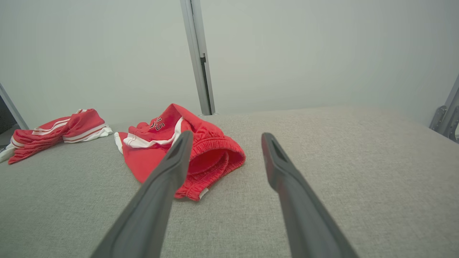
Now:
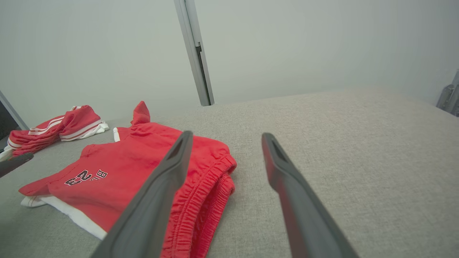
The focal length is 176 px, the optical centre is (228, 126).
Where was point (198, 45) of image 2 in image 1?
[203, 56]
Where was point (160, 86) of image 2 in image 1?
[163, 94]
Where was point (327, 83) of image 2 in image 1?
[325, 99]
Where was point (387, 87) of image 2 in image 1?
[382, 106]
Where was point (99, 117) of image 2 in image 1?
[103, 121]
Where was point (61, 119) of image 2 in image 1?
[67, 121]
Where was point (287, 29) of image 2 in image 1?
[288, 46]
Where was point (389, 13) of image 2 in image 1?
[386, 36]
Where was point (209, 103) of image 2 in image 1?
[210, 113]
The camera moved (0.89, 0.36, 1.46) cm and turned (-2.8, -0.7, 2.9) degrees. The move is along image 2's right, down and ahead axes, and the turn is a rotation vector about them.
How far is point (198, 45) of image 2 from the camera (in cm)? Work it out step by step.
Match in image 1: (203, 56)
Lens distortion: small
With the camera's turn undone = (203, 56) rotated by (2.8, 0.7, -2.9) degrees = (201, 47)
Parallax in x = 201 - 198 = 3 px, too small to triangulate
Depth ≈ 66.9 cm
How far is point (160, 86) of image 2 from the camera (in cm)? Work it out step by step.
Match in image 1: (163, 94)
Lens distortion: small
With the camera's turn undone = (163, 94) rotated by (2.8, 0.7, -2.9) degrees = (163, 89)
Parallax in x = 163 - 160 = 3 px, too small to triangulate
Depth ≈ 75.5 cm
